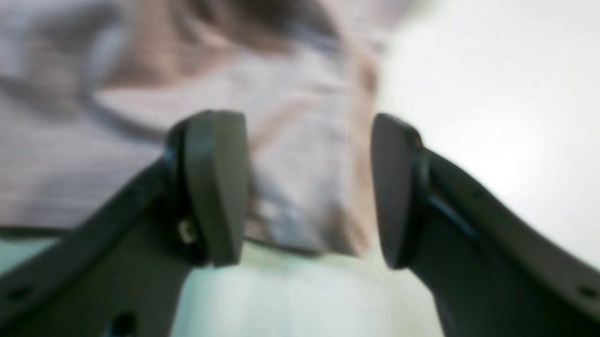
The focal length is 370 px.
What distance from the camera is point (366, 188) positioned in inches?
7.30

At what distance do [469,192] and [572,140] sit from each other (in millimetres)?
171

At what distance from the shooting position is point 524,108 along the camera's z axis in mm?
200

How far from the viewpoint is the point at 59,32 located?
17.9cm

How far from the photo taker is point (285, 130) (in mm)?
183

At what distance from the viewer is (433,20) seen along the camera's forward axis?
0.201 meters

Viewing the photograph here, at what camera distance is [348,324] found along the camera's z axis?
0.604 ft

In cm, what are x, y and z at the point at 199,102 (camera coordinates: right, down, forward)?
(-5.0, -3.3, 18.4)

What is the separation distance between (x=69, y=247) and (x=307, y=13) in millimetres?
161

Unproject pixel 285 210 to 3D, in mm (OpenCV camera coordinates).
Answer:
(-7, 21, 179)

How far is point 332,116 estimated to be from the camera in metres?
0.184

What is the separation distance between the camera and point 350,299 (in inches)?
7.28

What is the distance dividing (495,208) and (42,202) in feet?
0.620

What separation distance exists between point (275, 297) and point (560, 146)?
6.90 inches

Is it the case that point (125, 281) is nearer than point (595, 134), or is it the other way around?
point (125, 281)

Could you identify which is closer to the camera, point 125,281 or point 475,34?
point 125,281

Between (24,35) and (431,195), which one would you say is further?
(24,35)

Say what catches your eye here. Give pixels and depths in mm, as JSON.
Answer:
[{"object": "shirt", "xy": [14, 126], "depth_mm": 180}]
